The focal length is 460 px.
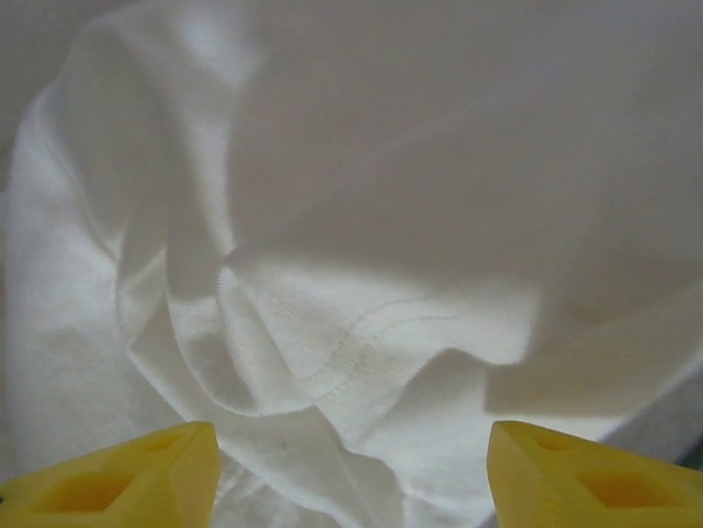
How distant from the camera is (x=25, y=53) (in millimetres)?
281

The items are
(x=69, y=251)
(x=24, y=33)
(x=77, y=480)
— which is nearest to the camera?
(x=77, y=480)

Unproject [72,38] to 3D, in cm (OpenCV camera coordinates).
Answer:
(-18.0, -14.5, 29.6)

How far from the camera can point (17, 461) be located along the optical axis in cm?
21.5

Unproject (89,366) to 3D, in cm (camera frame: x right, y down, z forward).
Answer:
(-13.3, 5.2, 23.1)

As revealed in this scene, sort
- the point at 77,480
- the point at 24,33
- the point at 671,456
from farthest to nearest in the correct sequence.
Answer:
the point at 671,456 → the point at 24,33 → the point at 77,480

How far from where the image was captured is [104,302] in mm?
231

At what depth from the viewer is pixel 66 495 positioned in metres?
0.068

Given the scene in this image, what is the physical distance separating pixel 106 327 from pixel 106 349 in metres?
0.012

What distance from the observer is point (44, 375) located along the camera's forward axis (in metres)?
0.223

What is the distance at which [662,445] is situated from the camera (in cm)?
36.6

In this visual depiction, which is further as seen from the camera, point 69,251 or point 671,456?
point 671,456

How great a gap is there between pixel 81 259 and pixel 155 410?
0.279ft

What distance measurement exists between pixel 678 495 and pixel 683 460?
0.402 metres

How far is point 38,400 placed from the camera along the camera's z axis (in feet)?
0.722

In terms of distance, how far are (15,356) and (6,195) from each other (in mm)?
91

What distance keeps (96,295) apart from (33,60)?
164mm

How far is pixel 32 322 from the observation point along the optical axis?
0.739 feet

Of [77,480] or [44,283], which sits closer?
[77,480]

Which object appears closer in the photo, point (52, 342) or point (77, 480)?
point (77, 480)

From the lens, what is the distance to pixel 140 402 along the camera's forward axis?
0.768 feet

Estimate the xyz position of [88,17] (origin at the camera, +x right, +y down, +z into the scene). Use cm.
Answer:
(-17.4, -16.3, 30.4)
